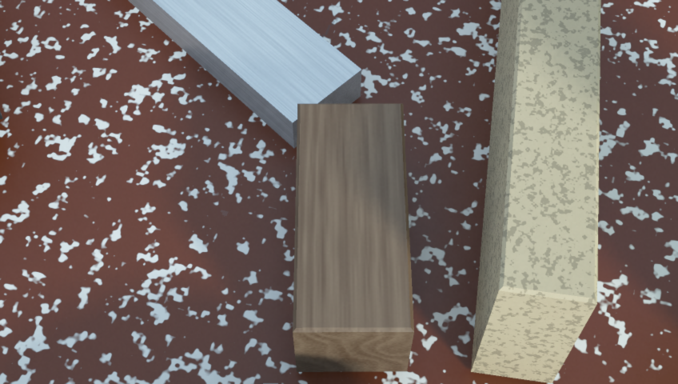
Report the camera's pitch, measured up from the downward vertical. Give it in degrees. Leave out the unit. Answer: 31
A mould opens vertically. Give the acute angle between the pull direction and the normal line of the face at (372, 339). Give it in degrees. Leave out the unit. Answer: 90
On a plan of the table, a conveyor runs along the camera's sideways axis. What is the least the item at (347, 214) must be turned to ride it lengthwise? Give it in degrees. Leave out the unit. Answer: 90
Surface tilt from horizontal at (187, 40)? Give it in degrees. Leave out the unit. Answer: 90
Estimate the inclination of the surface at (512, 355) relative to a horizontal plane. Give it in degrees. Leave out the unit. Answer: 90
